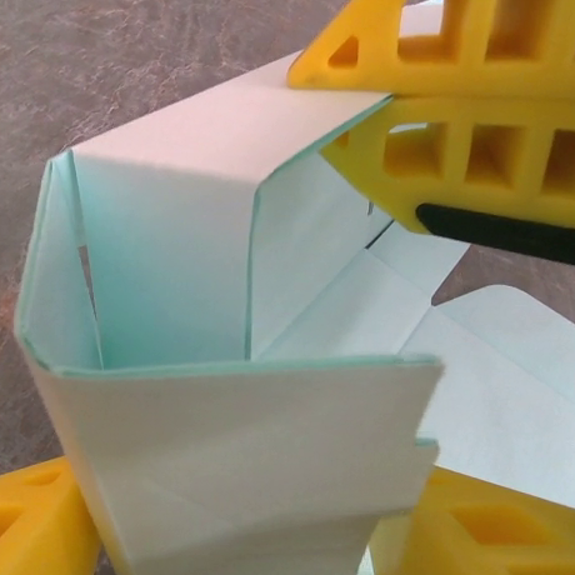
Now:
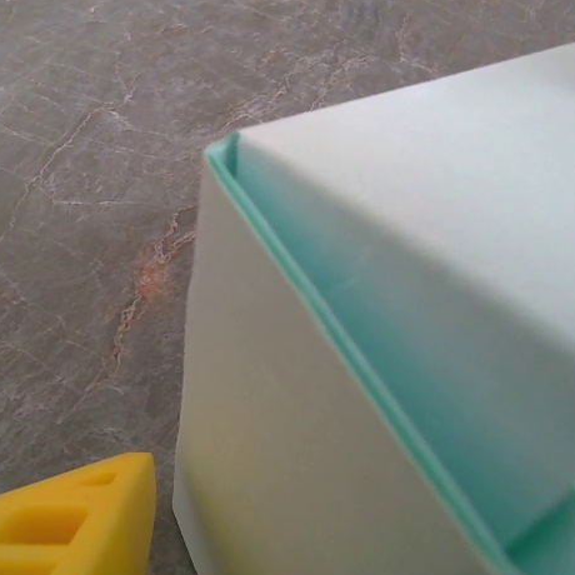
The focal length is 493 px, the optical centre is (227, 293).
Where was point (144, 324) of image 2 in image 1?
[8, 353]
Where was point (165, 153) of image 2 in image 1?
[5, 183]
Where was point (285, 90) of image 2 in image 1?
[117, 105]
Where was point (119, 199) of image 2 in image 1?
out of view
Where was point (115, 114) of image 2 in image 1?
out of view
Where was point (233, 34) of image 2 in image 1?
[59, 53]
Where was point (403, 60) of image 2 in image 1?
[224, 64]
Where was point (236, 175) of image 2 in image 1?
moved
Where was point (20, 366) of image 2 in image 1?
out of view
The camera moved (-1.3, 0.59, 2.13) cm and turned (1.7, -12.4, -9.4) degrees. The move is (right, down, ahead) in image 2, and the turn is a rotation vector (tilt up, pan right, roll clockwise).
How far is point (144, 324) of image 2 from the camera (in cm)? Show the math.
In image 1: (8, 353)
Lens distortion: small
Without the rotation = (8, 353) rotated by (-1.7, 12.4, 9.4) degrees = (118, 337)
Parallax in x = 118 − 144 = -26 px
Pixels from centre = 118 − 227 = -109 px
Depth = (focal length × move right − pixels from centre × move ahead) ÷ parallax = (493 × (-1.3) − (-109) × 2.13) ÷ (-26) = (-640.9 − (-232.17)) ÷ (-26) = -408.73 ÷ (-26) = 15.7 cm
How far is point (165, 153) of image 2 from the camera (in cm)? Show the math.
In image 1: (5, 183)
Lens distortion: small
Without the rotation = (5, 183) rotated by (-1.7, 12.4, 9.4) degrees = (142, 181)
Parallax in y = 181 − 153 = 28 px
Pixels from centre = 181 − 293 = -112 px
Depth = (focal length × move down − pixels from centre × move ahead) ÷ parallax = (493 × 0.59 − (-112) × 2.13) ÷ 28 = (290.87 − (-238.56)) ÷ 28 = 529.43 ÷ 28 = 18.9 cm
